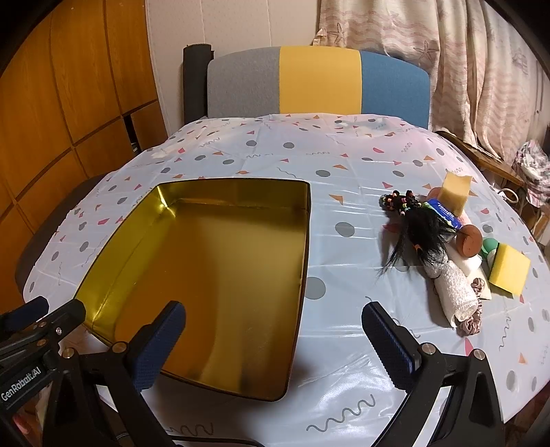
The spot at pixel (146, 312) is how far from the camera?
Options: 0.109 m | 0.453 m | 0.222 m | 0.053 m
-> 0.222 m
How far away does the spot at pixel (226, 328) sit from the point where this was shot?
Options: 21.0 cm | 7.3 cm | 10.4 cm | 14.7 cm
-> 21.0 cm
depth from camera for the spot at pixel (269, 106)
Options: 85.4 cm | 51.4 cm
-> 85.4 cm
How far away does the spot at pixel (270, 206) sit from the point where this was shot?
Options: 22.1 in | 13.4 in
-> 13.4 in
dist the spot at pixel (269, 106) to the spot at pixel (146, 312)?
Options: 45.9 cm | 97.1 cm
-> 97.1 cm
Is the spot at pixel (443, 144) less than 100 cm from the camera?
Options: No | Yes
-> Yes
